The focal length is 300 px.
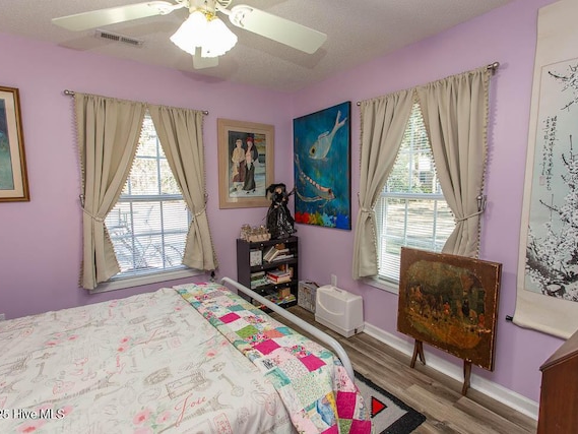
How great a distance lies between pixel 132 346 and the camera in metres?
1.56

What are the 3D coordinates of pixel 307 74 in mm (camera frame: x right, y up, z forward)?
(191, 1454, 3038)

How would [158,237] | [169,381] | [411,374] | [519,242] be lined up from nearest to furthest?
[169,381]
[519,242]
[411,374]
[158,237]

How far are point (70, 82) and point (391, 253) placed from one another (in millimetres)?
3067

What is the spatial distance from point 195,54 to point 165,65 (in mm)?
1436

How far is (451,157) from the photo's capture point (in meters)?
2.07

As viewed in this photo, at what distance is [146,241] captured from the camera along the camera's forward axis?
2934 mm

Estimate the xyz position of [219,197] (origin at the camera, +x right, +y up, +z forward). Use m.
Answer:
(-0.74, 0.21, 3.24)

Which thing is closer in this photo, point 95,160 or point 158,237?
point 95,160

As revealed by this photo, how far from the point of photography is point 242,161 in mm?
3363

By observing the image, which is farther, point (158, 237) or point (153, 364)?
point (158, 237)

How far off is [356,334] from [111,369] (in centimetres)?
215

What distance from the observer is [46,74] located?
236 centimetres

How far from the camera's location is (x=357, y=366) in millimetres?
2378

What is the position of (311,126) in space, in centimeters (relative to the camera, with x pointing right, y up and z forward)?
(26, 102, 334)

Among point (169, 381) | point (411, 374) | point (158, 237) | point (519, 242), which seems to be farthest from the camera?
point (158, 237)

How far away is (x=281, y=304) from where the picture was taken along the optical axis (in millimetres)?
3483

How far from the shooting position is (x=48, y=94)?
2.38 meters

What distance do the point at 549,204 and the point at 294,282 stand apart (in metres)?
2.57

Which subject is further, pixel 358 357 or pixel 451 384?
pixel 358 357

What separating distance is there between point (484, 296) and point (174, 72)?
318 centimetres

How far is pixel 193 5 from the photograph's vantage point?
50.2 inches

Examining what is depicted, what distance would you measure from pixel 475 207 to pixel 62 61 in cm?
332
